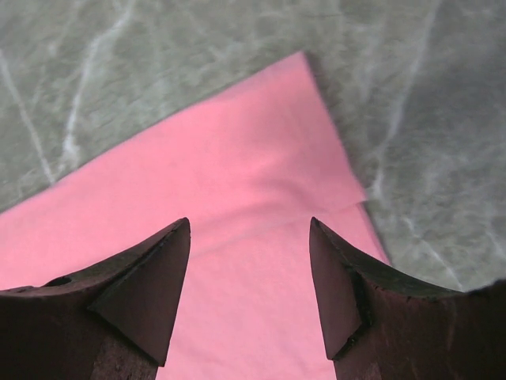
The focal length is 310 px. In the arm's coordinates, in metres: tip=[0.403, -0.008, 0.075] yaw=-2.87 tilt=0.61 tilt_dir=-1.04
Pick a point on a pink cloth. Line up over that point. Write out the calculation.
Pink cloth: at (250, 162)
Spot straight below the gripper: (269, 189)
Error right in the picture ~ -0.013 m
Error up in the picture ~ 0.018 m
Picture right, in the arm's axes = (cos(yaw), sin(yaw)) = (cos(-2.87), sin(-2.87)) = (-0.963, -0.268)
Picture up, in the arm's axes = (-sin(yaw), cos(yaw)) = (0.268, -0.963)
Move = error right * picture right + error up * picture up = -0.013 * (-0.963, -0.268) + 0.018 * (0.268, -0.963) = (0.017, -0.014) m
Goal = tip + move = (0.403, -0.008) + (0.017, -0.014) = (0.420, -0.022) m
Distance to move = sqrt(0.017**2 + (-0.014)**2) = 0.022 m
Already lined up (within 0.02 m)? 0.022 >= 0.02, so no
